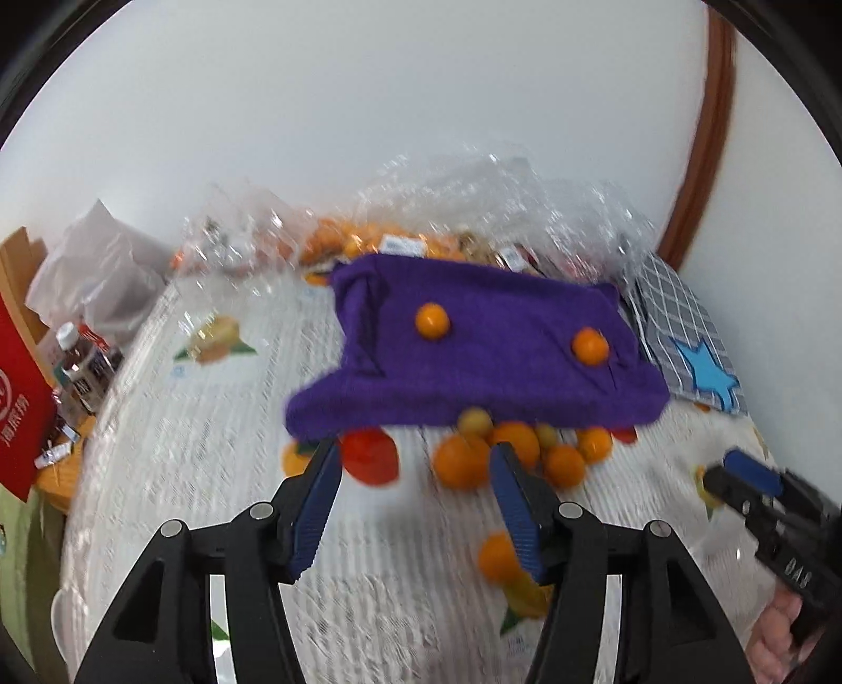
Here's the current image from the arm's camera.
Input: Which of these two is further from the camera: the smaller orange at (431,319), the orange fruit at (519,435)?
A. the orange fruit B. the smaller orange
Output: B
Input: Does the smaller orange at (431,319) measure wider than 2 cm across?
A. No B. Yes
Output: B
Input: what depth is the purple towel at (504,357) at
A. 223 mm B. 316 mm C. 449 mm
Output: B
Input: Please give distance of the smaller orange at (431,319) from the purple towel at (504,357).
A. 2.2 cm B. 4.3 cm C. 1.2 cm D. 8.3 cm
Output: D
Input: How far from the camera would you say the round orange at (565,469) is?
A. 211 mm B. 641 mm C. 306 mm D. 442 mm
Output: A
